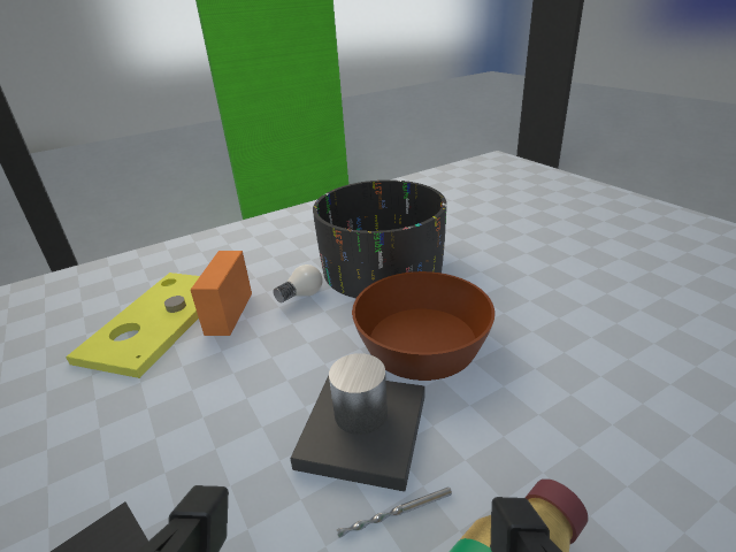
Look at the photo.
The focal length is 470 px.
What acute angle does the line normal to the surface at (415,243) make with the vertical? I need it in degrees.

About 89 deg

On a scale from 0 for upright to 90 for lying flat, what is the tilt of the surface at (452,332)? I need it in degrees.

About 90 deg

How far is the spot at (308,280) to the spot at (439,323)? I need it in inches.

About 5.4 inches

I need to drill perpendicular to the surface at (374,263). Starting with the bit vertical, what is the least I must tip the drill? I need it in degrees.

About 88 deg

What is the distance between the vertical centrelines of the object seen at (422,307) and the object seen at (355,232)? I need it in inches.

About 5.5 inches

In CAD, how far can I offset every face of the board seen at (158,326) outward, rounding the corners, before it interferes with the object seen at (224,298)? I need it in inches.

About 0.3 inches

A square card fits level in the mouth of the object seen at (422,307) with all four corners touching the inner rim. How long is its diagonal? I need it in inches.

About 4.5 inches

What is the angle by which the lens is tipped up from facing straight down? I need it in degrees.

About 59 deg

